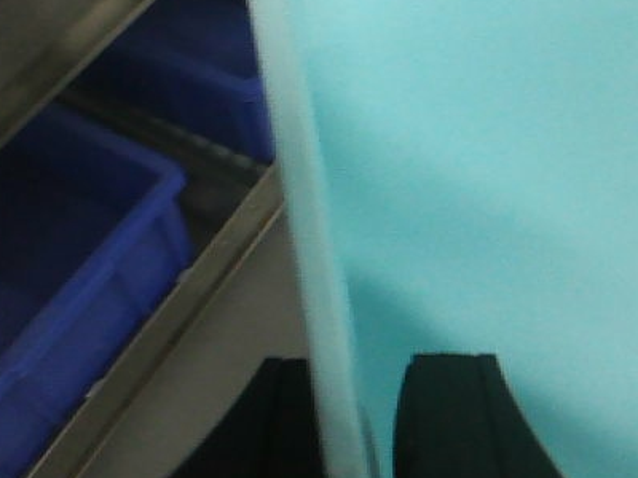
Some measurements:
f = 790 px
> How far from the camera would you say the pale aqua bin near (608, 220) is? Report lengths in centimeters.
It's roughly 17.8 centimeters from the lens.
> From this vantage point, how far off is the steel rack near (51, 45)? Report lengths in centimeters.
The steel rack near (51, 45) sits about 48.0 centimeters away.
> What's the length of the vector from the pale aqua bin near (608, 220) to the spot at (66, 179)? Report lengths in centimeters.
That's roughly 86.6 centimeters.
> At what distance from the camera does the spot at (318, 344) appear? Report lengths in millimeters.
It's roughly 100 millimeters from the lens.
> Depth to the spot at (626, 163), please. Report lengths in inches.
7.2 inches from the camera.
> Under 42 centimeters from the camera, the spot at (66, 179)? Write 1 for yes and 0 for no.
0
